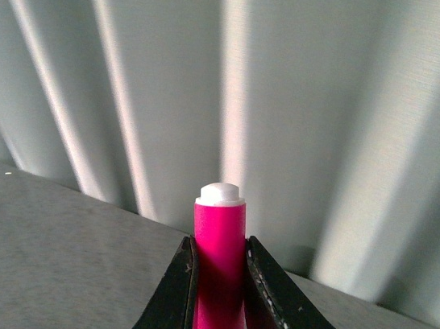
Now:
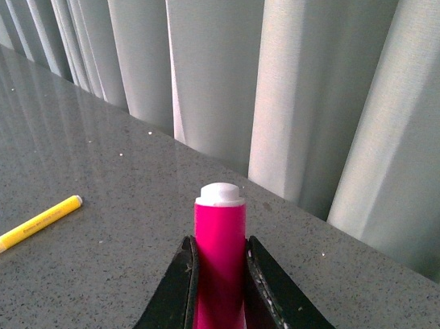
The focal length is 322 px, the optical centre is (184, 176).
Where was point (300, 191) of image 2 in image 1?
[119, 194]
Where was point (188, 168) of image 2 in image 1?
[28, 193]
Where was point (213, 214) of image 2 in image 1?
moved
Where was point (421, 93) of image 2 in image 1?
[134, 122]
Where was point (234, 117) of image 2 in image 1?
[55, 144]
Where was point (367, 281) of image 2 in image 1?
[153, 254]
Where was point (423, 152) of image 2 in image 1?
[159, 157]
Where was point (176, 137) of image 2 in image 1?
[19, 166]
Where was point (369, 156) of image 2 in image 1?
[132, 164]
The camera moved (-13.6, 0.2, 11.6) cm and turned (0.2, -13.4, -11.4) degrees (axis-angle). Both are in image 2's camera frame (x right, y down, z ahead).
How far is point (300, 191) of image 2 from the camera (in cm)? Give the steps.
Match in image 1: (119, 194)
Lens distortion: small
Without the rotation = (119, 194) rotated by (-0.2, 13.4, 11.4) degrees = (192, 189)
Parallax in x = 192 − 300 = -108 px
Pixels from centre = 192 − 184 = 8 px
Depth = (focal length × move right − pixels from centre × move ahead) / parallax = (322 × (-13.6) − 8 × 11.6) / (-108) = (-4379.2 − 92.8) / (-108) = -4472 / (-108) = 41.4 cm
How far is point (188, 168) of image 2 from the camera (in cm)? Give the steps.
Match in image 1: (28, 193)
Lens distortion: small
Without the rotation = (28, 193) rotated by (-0.2, 13.4, 11.4) degrees = (112, 171)
Parallax in x = 112 − 188 = -76 px
Pixels from centre = 112 − 184 = -72 px
Depth = (focal length × move right − pixels from centre × move ahead) / parallax = (322 × (-13.6) − (-72) × 11.6) / (-76) = (-4379.2 − (-835.2)) / (-76) = -3544 / (-76) = 46.6 cm
